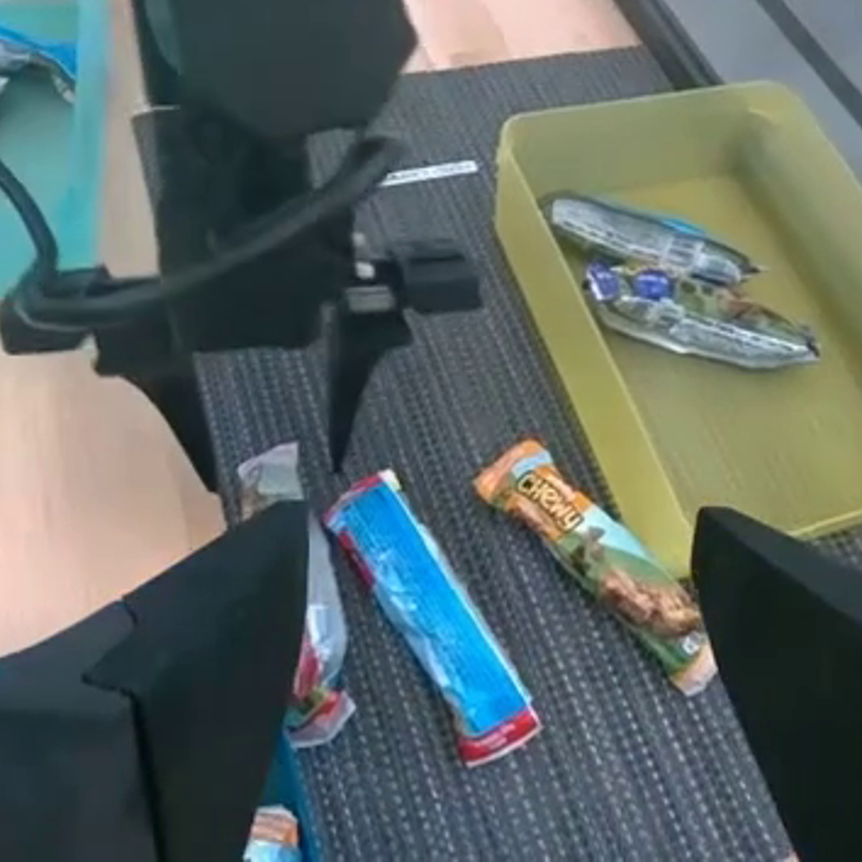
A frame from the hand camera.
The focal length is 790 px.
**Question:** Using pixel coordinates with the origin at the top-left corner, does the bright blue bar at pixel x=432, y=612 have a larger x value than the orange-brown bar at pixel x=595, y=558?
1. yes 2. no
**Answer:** 2. no

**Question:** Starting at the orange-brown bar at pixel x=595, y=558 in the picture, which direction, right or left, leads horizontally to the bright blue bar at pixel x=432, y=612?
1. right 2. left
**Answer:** 2. left

